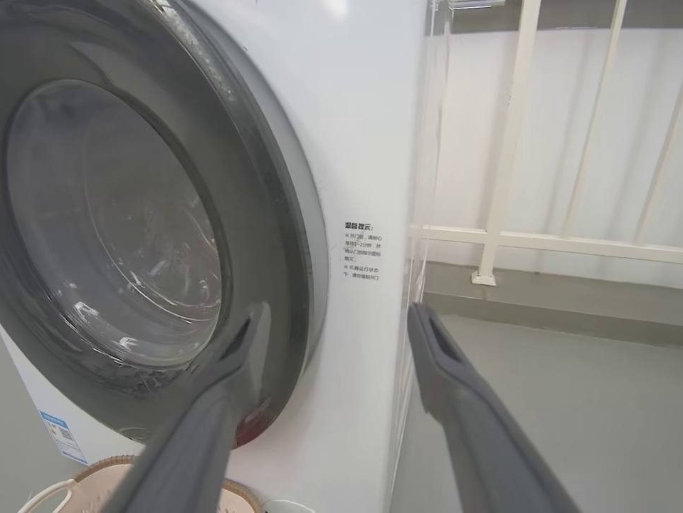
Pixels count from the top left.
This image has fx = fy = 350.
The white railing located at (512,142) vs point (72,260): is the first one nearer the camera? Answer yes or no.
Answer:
No
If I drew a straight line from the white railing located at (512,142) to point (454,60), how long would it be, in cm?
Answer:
31.4 centimeters
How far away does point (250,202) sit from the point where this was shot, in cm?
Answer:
24.3 centimeters
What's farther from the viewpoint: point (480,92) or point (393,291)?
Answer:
Point (480,92)
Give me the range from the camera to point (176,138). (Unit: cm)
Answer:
25.5 centimeters
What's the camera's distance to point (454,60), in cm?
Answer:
112.9 centimeters
